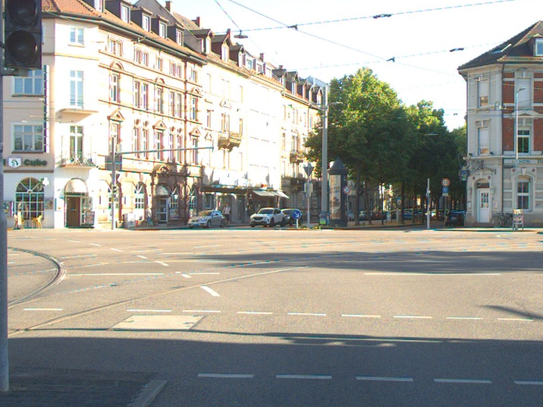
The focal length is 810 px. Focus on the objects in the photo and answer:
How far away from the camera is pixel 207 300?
39.1 feet

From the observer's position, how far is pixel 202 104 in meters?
77.2

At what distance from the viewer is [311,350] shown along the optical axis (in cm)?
825

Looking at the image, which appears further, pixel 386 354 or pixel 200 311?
pixel 200 311

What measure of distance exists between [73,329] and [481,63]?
52717mm

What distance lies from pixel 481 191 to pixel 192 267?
4393 cm

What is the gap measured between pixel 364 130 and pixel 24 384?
6047 cm

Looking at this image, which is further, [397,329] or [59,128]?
[59,128]

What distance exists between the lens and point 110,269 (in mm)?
17621

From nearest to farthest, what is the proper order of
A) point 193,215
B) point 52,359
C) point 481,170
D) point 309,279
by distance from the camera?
1. point 52,359
2. point 309,279
3. point 481,170
4. point 193,215

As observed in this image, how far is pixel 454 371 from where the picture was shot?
7308 millimetres

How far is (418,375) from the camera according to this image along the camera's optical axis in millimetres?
7165

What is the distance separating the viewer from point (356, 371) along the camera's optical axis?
7.22m

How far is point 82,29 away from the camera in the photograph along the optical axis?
59353 mm

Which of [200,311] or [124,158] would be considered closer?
[200,311]

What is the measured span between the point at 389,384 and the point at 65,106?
179 ft

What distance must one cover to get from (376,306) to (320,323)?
70.2 inches

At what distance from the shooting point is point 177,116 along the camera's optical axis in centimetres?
7248

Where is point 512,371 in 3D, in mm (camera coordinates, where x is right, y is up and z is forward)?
(2209, -1467, 7308)

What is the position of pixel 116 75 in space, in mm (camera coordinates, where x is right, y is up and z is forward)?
(-11702, 9278, 62786)

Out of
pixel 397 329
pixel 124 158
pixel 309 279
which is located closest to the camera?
pixel 397 329

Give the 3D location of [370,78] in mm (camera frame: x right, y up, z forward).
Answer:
(8518, 10293, 69690)

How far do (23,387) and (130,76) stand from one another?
59829 mm
